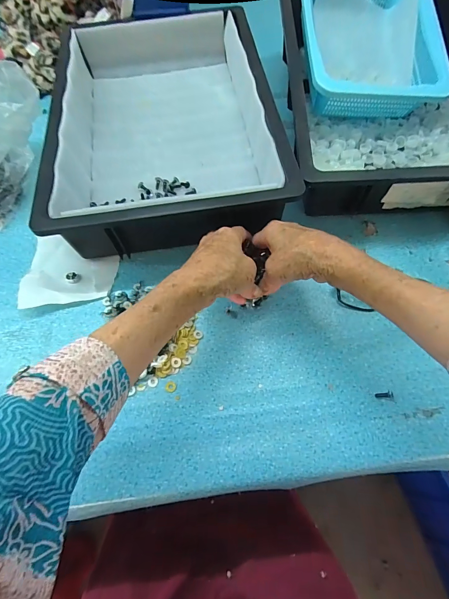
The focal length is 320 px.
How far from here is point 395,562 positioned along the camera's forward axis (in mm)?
845

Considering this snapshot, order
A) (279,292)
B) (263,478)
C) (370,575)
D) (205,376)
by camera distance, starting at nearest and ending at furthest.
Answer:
(263,478) < (205,376) < (279,292) < (370,575)

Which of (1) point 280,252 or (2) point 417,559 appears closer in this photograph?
(1) point 280,252

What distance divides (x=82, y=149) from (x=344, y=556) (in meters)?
1.107

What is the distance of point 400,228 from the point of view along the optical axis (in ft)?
1.436

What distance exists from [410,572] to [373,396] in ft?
2.825

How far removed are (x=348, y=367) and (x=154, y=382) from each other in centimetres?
22.1

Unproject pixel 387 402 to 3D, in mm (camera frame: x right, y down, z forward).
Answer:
(176, 111, 342)

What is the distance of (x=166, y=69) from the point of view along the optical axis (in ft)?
1.993

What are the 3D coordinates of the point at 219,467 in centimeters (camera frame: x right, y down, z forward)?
(-0.5, 16.8, 32.0)

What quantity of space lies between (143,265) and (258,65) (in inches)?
13.12

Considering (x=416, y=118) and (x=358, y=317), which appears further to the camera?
(x=416, y=118)

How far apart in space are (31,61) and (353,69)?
1.877 ft

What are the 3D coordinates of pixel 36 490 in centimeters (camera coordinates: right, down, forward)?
(-10.7, 10.8, 18.2)

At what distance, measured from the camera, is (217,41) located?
57.8cm

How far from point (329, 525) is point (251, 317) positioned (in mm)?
807

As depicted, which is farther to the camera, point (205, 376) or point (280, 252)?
point (205, 376)

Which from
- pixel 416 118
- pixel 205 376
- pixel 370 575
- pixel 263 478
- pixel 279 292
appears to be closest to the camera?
pixel 263 478

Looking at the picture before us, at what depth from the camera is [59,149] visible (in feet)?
1.331

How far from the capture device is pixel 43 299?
40.4 centimetres

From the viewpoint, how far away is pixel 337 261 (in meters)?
0.278

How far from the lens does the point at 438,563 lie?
0.832 meters

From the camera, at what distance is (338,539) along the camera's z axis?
2.817 ft
